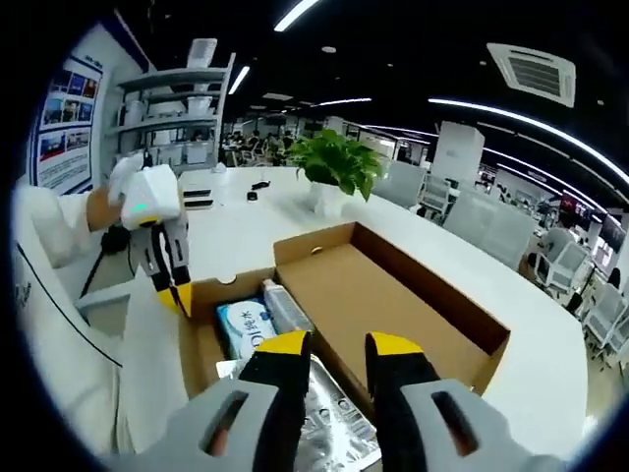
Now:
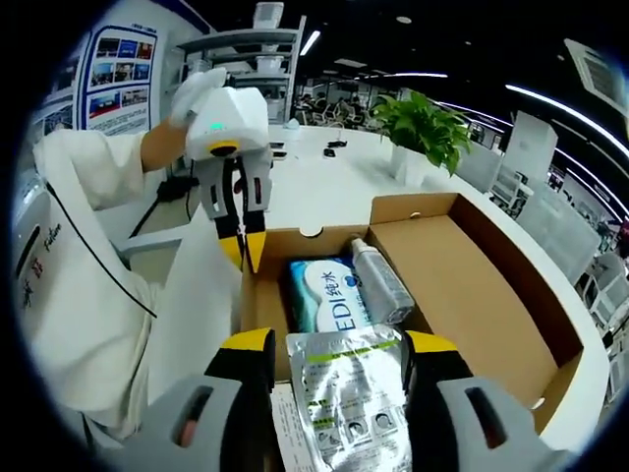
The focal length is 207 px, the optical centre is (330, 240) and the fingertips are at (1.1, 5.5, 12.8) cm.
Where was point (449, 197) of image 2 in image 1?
[348, 227]
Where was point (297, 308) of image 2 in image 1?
[227, 343]
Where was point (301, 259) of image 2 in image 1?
[225, 302]
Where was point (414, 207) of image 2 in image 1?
[314, 244]
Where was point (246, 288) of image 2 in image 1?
[185, 332]
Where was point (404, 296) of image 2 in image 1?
[304, 322]
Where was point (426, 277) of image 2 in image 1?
[325, 304]
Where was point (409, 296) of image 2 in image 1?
[309, 322]
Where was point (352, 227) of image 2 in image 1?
[260, 271]
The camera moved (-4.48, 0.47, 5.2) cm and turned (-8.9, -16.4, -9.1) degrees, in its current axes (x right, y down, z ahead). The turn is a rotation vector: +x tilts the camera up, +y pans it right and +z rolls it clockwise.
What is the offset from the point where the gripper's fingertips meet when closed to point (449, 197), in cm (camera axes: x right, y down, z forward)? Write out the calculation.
Same point in image 1: (348, 227)
Lens distortion: too large to triangulate
Depth by eye ≈ 27.2 cm
Right of the camera ≈ 18.2 cm
Down from the camera ≈ -6.5 cm
From the fingertips = (right, down, depth) − fingertips = (18.2, -6.5, 27.2) − (1.1, 5.5, 12.8) = (17.1, -12.0, 14.4) cm
Between the fingers? no
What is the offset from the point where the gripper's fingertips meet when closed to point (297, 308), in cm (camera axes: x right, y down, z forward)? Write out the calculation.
Same point in image 1: (227, 343)
Lens distortion: too large to triangulate
Depth by eye ≈ 21.1 cm
Right of the camera ≈ -3.5 cm
Down from the camera ≈ 7.3 cm
From the fingertips = (right, down, depth) − fingertips = (-3.5, 7.3, 21.1) − (1.1, 5.5, 12.8) = (-4.6, 1.8, 8.3) cm
Between the fingers? no
